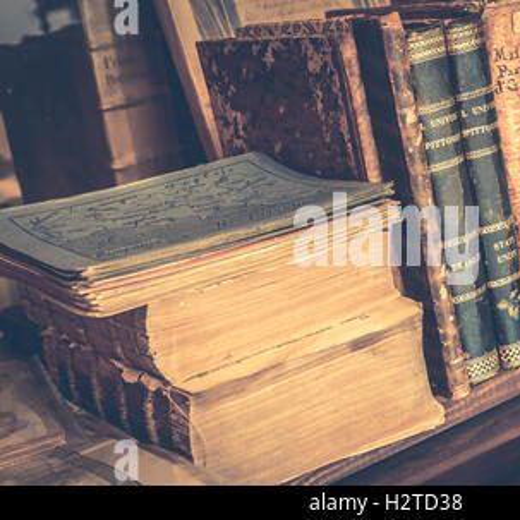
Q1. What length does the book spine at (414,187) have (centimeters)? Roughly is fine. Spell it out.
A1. twenty-three centimetres

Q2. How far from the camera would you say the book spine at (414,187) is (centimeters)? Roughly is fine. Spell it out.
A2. seventy centimetres

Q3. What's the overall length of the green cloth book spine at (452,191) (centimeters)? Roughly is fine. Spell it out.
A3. twenty-one centimetres

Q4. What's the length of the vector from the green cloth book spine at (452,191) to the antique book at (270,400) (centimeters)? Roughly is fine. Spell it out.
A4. seventeen centimetres

